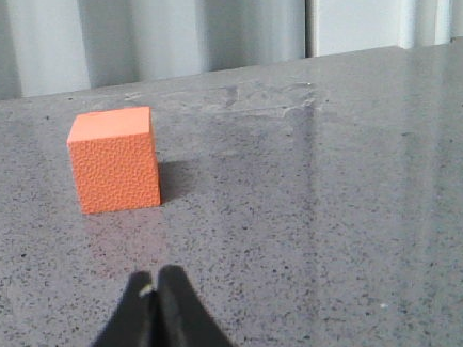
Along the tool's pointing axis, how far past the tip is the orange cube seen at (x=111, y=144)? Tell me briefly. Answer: 9.5 inches.
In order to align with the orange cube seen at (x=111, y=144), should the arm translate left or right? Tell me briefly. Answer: Confirmed: left.
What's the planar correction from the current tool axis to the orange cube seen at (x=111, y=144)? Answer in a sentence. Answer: It's 1.3 inches to the left and 1.6 inches down.
